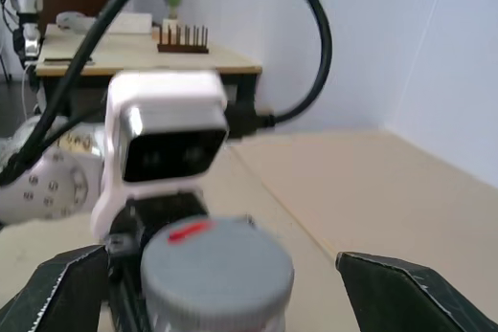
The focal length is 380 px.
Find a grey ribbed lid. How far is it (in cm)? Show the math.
Location: (220, 277)
Endpoints: (141, 274), (293, 274)
Apparent span = 293 − 141 = 152 px
Real span ≈ 4.6 cm
Depth = focal length × real span ÷ apparent span = 380 × 4.6 ÷ 152 = 11.5 cm
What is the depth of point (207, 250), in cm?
12.2
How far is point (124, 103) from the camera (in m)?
0.146
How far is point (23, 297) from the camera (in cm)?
6.9
